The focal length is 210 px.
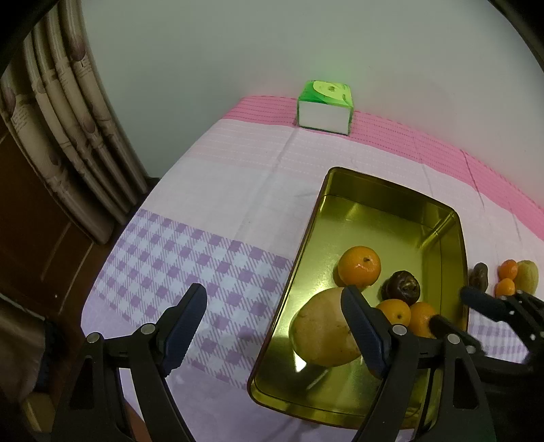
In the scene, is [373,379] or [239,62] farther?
[239,62]

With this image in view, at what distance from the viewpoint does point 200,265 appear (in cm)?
21.0

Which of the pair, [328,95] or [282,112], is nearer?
[328,95]

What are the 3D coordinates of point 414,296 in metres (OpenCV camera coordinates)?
(0.137, 0.063, 0.160)

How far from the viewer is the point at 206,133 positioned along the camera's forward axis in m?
0.351

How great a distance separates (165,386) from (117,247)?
9.87 inches

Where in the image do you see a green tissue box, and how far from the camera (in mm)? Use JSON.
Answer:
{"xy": [325, 109], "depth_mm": 303}

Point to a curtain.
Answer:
(68, 136)

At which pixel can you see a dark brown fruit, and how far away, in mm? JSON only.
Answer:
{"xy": [401, 286], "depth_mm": 165}

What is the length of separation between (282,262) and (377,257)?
9.3 cm

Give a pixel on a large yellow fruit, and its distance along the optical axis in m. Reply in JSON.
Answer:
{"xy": [323, 330], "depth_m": 0.129}

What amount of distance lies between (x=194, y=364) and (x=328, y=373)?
121 millimetres

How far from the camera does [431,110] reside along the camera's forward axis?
11.92 inches

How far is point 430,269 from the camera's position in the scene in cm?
19.2

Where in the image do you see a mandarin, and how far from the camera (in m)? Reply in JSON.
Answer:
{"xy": [359, 266], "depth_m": 0.169}

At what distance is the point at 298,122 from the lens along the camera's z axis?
0.343m

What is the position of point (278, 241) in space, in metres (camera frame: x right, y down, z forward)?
(0.006, 0.012, 0.221)

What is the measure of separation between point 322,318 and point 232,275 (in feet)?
0.334

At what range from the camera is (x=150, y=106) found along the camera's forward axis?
1.785 ft

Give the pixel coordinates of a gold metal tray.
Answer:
[306,245]

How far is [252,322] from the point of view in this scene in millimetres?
178

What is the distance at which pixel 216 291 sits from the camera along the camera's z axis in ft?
0.637

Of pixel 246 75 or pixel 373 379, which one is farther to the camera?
pixel 246 75
